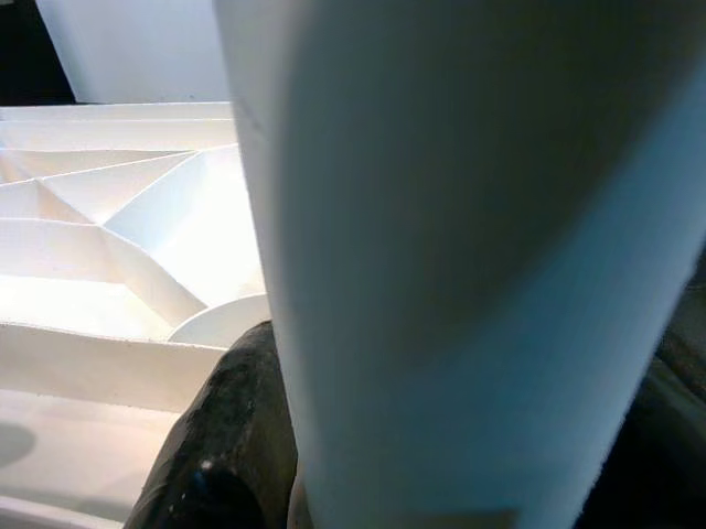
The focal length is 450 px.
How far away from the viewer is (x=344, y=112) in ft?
0.134

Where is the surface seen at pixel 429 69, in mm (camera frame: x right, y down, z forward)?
(6, -16, 37)

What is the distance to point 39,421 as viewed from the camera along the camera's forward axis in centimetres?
11.0

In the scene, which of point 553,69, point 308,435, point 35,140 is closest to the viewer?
point 553,69

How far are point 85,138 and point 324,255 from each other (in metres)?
0.220

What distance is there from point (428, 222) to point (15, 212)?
0.188 meters

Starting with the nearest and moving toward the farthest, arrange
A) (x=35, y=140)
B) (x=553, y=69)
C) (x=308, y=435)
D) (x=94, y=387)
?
1. (x=553, y=69)
2. (x=308, y=435)
3. (x=94, y=387)
4. (x=35, y=140)

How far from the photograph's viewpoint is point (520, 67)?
3.7 centimetres

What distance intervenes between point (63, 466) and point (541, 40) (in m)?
0.123

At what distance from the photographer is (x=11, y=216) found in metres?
0.168

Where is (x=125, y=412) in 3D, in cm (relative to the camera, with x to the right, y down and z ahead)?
(-5.9, 4.0, 11.4)

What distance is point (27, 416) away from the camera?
111mm

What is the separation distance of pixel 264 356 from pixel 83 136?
205mm

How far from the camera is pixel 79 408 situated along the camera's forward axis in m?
0.114

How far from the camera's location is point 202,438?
0.058m

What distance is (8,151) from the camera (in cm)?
20.3

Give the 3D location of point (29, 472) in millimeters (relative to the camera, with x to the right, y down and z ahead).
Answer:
(-73, 48, 100)

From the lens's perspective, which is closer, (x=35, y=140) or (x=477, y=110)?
(x=477, y=110)

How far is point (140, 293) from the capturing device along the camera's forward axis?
139 millimetres

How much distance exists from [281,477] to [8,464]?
0.080 metres

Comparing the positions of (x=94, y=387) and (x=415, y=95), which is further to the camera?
(x=94, y=387)

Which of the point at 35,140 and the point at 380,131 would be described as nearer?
the point at 380,131

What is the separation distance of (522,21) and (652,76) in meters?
0.015
